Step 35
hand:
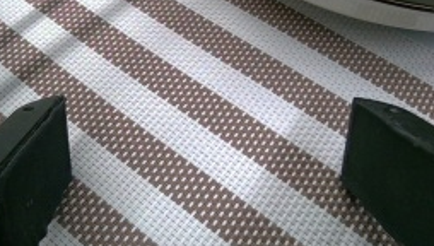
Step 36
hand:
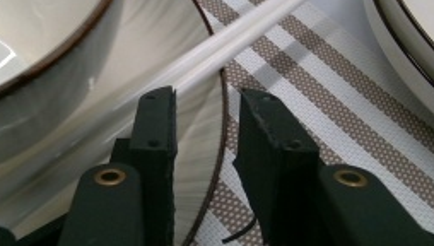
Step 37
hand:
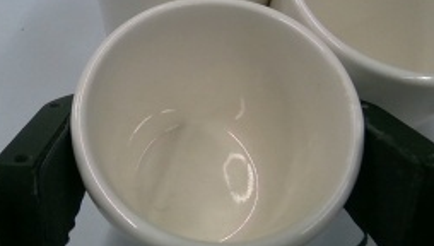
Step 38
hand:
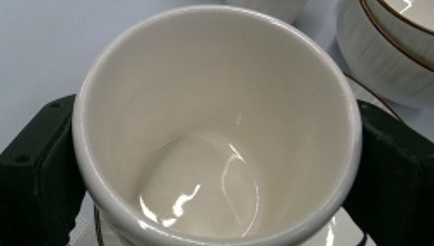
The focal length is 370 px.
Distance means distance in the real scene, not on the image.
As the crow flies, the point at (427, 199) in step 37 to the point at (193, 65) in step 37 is 55 mm.
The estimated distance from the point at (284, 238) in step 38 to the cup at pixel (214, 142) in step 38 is 64 mm.
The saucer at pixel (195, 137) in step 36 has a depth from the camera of 123 mm.
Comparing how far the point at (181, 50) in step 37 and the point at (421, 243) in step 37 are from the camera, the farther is the point at (181, 50) in step 37.
